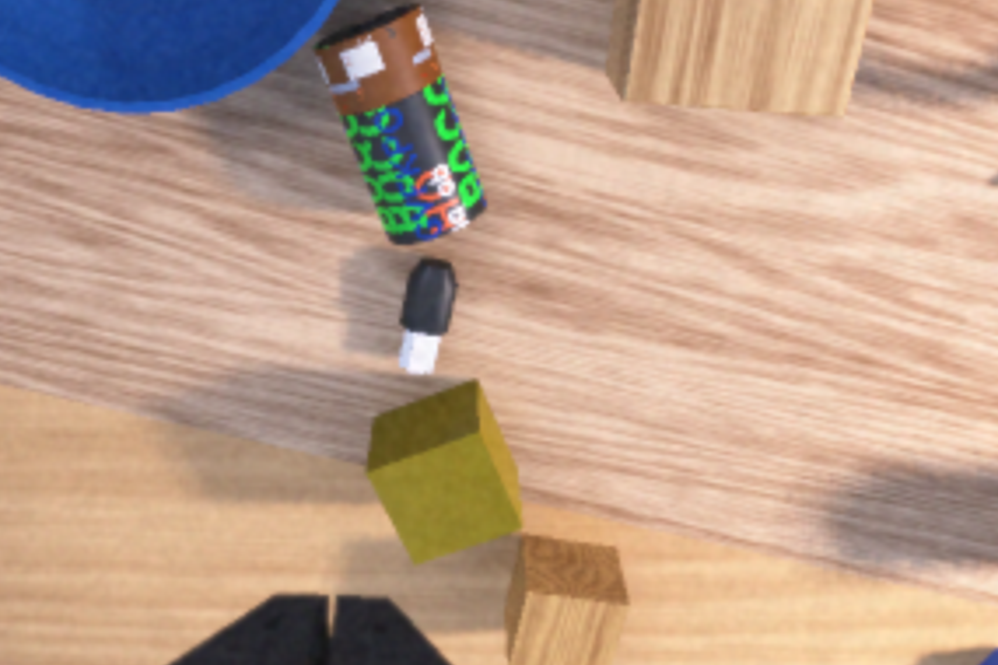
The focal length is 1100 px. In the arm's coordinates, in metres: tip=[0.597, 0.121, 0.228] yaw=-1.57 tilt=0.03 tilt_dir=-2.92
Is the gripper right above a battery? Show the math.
Battery: at (400, 124)
Where the gripper would land: (411, 109)
Offset right in the image ≈ -0.003 m
Offset up in the image ≈ -0.004 m
Image right, in the arm's axes = (cos(yaw), sin(yaw)) = (cos(-1.57), sin(-1.57)) = (0.001, -1.000)
Image up, in the arm's axes = (-sin(yaw), cos(yaw)) = (1.000, 0.001)
Move = offset right × image right + offset up × image up = -0.003 × (0.001, -1.000) + (-0.004) × (1.000, 0.001) = (-0.004, 0.003) m
New position = tip + move = (0.597, 0.121) + (-0.004, 0.003) = (0.593, 0.124) m
Length of the move = √((-0.004)² + 0.003²) = 0.005 m
Lined up (within 0.02 m)? 0.005 < 0.02, so yes
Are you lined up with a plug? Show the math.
Plug: at (425, 313)
Where the gripper would land: (411, 109)
Offset right in the image ≈ 0.005 m
Offset up in the image ≈ -0.068 m
Image right, in the arm's axes = (cos(yaw), sin(yaw)) = (cos(-1.57), sin(-1.57)) = (0.001, -1.000)
Image up, in the arm's axes = (-sin(yaw), cos(yaw)) = (1.000, 0.001)
Move = offset right × image right + offset up × image up = 0.005 × (0.001, -1.000) + (-0.068) × (1.000, 0.001) = (-0.068, -0.005) m
New position = tip + move = (0.597, 0.121) + (-0.068, -0.005) = (0.529, 0.116) m
Length of the move = √((-0.068)² + (-0.005)²) = 0.068 m
Lined up (within 0.02 m)? 0.068 ≥ 0.02, so no
